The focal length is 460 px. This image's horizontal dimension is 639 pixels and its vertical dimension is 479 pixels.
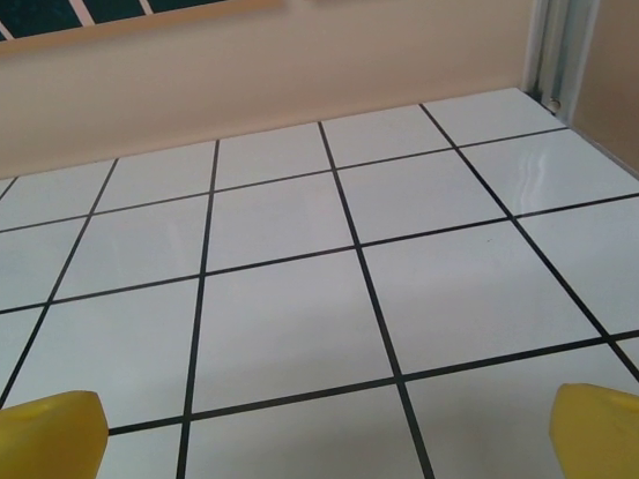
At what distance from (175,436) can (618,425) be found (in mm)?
184

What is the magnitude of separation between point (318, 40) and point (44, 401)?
0.416 meters

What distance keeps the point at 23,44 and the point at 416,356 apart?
1.419 ft

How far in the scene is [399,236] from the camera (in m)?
0.296

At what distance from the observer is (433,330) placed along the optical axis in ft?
0.763

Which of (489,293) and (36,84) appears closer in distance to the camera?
(489,293)

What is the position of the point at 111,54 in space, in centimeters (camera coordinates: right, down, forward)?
(-19.3, -17.1, 42.0)

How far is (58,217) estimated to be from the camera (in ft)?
1.210

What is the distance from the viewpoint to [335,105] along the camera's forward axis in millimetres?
466

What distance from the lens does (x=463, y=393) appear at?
204 mm

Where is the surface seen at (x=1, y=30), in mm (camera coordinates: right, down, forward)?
(-282, -185, 400)

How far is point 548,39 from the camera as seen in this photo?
432mm

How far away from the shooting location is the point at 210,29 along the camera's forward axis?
1.375ft

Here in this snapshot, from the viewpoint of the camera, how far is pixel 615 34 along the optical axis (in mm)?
371

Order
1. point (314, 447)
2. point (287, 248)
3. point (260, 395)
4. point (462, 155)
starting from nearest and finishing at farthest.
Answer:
point (314, 447) < point (260, 395) < point (287, 248) < point (462, 155)

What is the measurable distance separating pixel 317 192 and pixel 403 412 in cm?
19.0

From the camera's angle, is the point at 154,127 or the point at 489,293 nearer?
the point at 489,293

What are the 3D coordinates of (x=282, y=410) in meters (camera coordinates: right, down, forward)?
(-0.017, 0.078, 0.208)

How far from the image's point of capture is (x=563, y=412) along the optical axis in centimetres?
8.8

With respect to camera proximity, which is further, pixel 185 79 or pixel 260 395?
pixel 185 79

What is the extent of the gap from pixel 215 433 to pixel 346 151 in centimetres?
25.8

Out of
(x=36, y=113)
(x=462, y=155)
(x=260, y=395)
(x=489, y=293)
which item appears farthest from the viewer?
(x=36, y=113)

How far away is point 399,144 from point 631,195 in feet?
0.566
